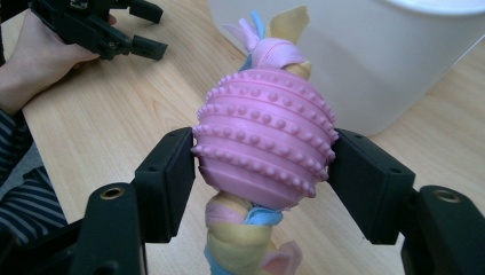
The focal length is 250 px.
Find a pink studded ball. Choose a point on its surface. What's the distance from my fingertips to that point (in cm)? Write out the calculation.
Where the fingertips would meet: pixel (261, 156), depth ≈ 11.2 cm
Pink studded ball: pixel (267, 135), depth ≈ 7.8 cm
Ahead = object depth - fingertip depth = 7.8 - 11.2 = -3.4 cm
Right of the fingertips ≈ -0.1 cm
Down from the fingertips ≈ -0.9 cm
Straight-line distance = √(ahead² + right² + down²) = √((-3.4)² + (-0.1)² + (-0.9)²) = 3.5 cm
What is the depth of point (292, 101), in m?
0.08
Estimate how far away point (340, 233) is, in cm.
20.6
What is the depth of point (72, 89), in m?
0.32
